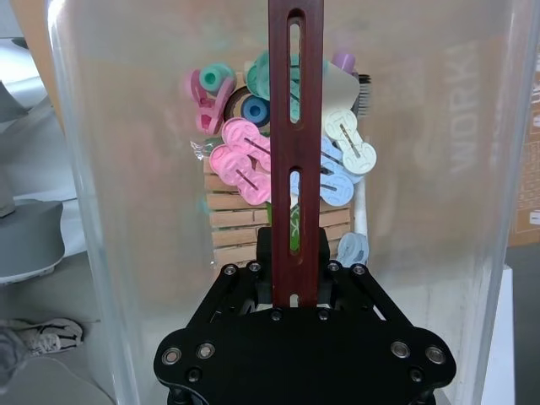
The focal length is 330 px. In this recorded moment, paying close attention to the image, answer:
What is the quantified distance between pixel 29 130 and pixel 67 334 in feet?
2.552

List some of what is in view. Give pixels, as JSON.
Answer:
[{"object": "handle", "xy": [295, 126]}]

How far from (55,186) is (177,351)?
577 millimetres

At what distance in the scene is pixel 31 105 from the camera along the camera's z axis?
1.672ft

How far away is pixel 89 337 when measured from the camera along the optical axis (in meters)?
1.117

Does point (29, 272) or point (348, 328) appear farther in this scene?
point (29, 272)

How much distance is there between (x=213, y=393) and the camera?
98mm

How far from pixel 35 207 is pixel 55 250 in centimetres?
7.5

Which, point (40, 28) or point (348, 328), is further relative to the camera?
point (40, 28)

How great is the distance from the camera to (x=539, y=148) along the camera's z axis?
411 millimetres

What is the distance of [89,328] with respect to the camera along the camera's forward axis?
3.621 ft

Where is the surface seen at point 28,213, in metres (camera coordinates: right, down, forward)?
(-0.339, 0.014, 0.463)

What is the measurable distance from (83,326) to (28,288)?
215mm

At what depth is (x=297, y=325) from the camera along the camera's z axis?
0.388 feet

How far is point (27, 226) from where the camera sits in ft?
1.411

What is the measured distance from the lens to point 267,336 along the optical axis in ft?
0.376

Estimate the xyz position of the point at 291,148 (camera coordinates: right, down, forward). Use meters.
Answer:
(0.009, -0.021, 0.125)
